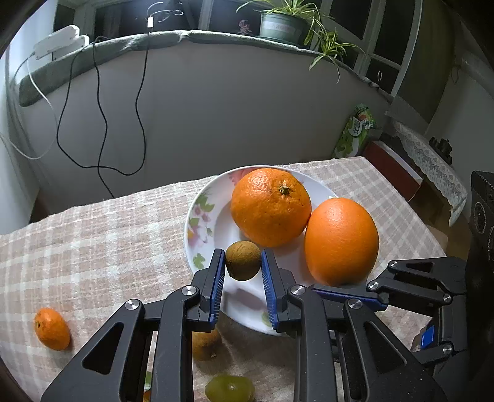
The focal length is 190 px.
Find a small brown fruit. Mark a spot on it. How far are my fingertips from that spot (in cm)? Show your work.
Where the fingertips would meet: pixel (243, 254), depth ≈ 13.1 cm
Small brown fruit: pixel (242, 260), depth ≈ 11.6 cm
Forward = object depth - fingertip depth = 11.6 - 13.1 = -1.5 cm
Right of the fingertips ≈ 0.0 cm
Down from the fingertips ≈ 0.0 cm
Straight-line distance = √(forward² + right² + down²) = √((-1.5)² + 0.0² + 0.0²) = 1.5 cm
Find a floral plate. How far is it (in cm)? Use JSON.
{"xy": [197, 223], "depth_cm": 15.8}
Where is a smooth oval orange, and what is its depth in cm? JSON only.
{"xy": [341, 240], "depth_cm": 11.9}
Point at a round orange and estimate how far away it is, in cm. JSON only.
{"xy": [271, 206], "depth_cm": 14.6}
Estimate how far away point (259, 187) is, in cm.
15.3
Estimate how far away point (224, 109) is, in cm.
46.9
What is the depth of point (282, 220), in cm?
14.5
